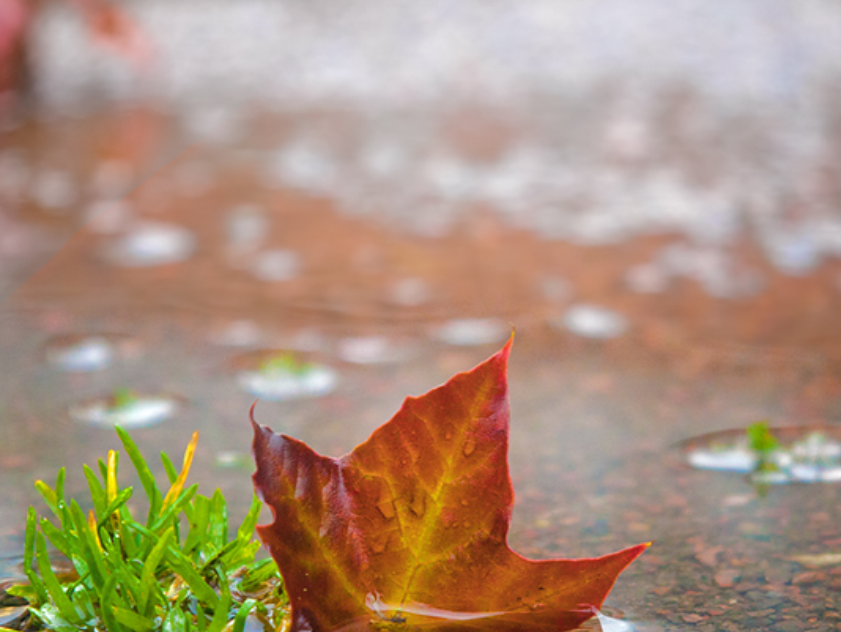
1. What depth does the camera see the red maple leaf near column 418, row 535 at? I need it in m. Digits only.
0.42
2. How far is the green grass tuft near column 144, row 568 to the red maple leaf near column 418, row 535? I need it in m. Digits only.
0.06
3. Need depth of the green grass tuft near column 144, row 568 from the camera. I need it in m. Digits only.
0.41
